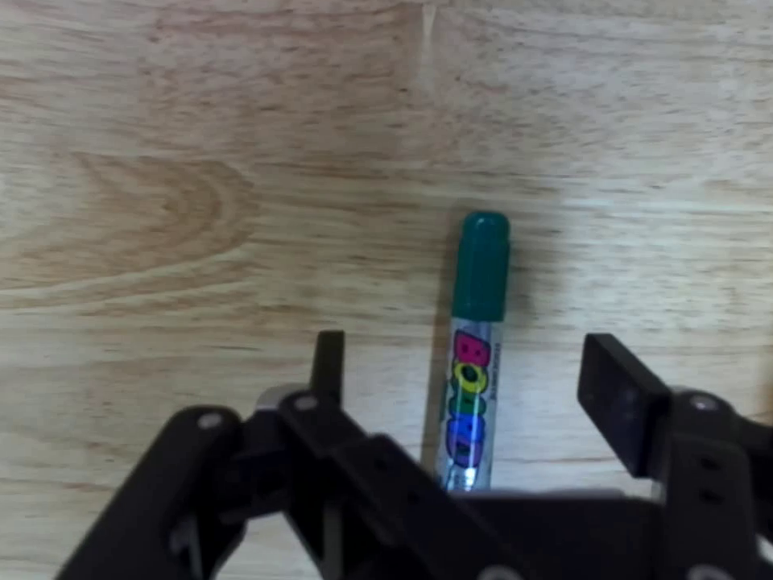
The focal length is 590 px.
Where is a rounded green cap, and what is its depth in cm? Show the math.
Pixel: (482, 258)
Endpoints: (477, 319), (486, 212)
Span in pixels = √((486 - 477)² + (319 - 212)²) = 107 px
Physical span ≈ 3.4 cm
Distance from the camera = focal length × physical span / span in pixels = 590 × 3.4 / 107 = 18.7 cm
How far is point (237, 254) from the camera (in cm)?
19.0
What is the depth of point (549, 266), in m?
0.197
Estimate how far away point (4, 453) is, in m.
0.194
